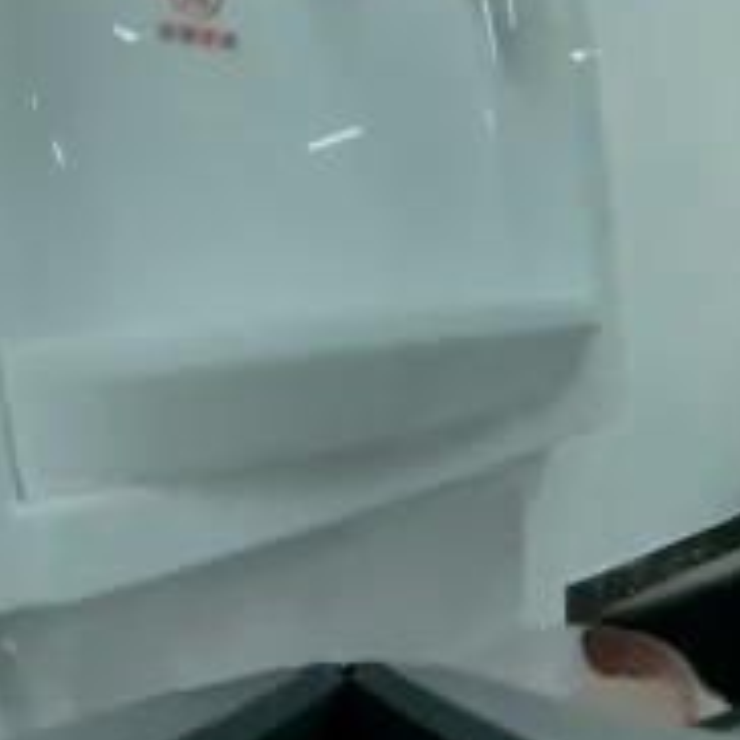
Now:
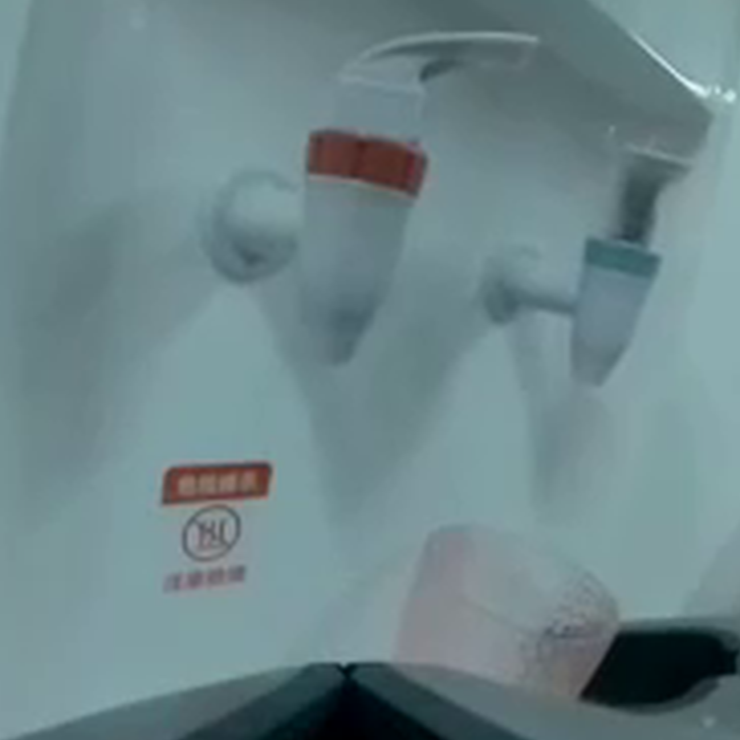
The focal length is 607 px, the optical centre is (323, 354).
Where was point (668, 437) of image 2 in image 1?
[662, 251]
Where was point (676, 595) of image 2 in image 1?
[737, 423]
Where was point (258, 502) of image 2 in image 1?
out of view
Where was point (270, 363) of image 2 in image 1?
out of view
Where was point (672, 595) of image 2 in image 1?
[733, 423]
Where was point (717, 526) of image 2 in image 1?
out of view
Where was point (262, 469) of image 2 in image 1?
out of view
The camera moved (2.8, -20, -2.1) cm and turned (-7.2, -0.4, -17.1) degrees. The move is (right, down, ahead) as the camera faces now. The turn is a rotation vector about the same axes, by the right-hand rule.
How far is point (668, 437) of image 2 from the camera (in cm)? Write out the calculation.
Match in image 1: (662, 251)
Lens distortion: too large to triangulate
Depth by eye ≈ 75.0 cm
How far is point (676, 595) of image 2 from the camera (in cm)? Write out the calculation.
Match in image 1: (737, 423)
Lens distortion: too large to triangulate
Depth by eye ≈ 85.1 cm
